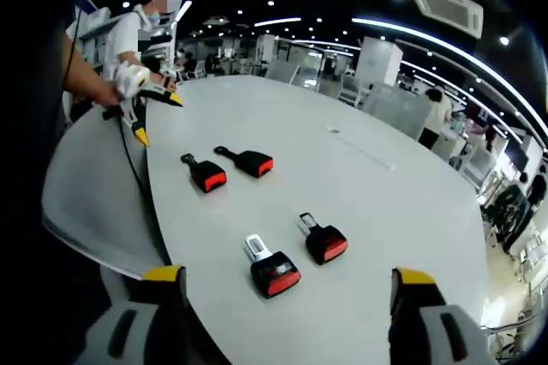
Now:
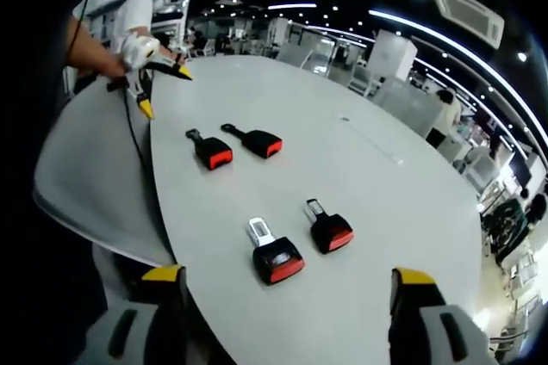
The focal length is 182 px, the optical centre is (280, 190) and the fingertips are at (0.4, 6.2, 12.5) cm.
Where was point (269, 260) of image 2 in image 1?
[266, 274]
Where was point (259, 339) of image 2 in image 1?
[260, 349]
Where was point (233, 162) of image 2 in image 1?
[227, 183]
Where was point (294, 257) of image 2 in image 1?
[290, 270]
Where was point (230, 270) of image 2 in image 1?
[229, 285]
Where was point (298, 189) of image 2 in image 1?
[290, 204]
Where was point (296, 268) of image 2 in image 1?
[293, 280]
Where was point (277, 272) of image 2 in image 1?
[275, 285]
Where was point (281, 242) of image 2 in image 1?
[277, 256]
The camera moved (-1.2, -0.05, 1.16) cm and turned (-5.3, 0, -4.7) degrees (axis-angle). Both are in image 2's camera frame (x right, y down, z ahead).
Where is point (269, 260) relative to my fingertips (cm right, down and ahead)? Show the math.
Match in image 1: (266, 274)
Lens distortion: small
Corrected for the turn = (266, 274) rotated by (5.3, 0, 4.7) degrees = (261, 253)
Shift in x = 261 - 269 = -8 px, too small to triangulate
Depth: about 19.1 cm
Right of the camera: about -1.3 cm
Down from the camera: about 7.8 cm
Offset = (right, down, depth) - fingertips = (-1.3, 7.8, 19.1) - (0.4, 6.2, 12.5) = (-1.7, 1.6, 6.6) cm
Between the fingers? no
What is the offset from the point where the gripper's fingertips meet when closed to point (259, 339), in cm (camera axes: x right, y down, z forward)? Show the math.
Match in image 1: (260, 349)
Lens distortion: too large to triangulate
Depth: about 14.6 cm
Right of the camera: about -2.2 cm
Down from the camera: about 16.1 cm
Offset = (right, down, depth) - fingertips = (-2.2, 16.1, 14.6) - (0.4, 6.2, 12.5) = (-2.6, 9.9, 2.1) cm
Between the fingers? no
